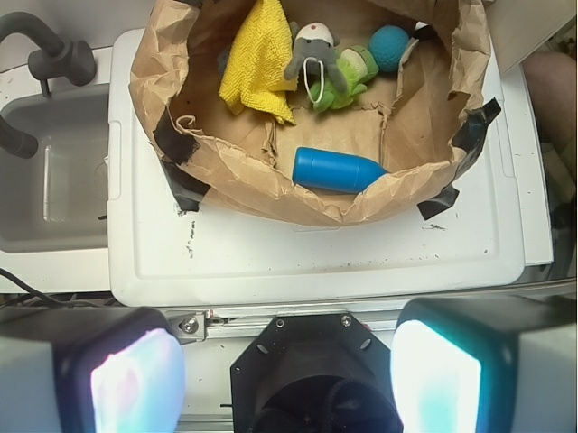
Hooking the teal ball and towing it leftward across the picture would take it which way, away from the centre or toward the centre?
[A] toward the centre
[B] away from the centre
[A] toward the centre
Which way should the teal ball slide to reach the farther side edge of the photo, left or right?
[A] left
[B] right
[A] left
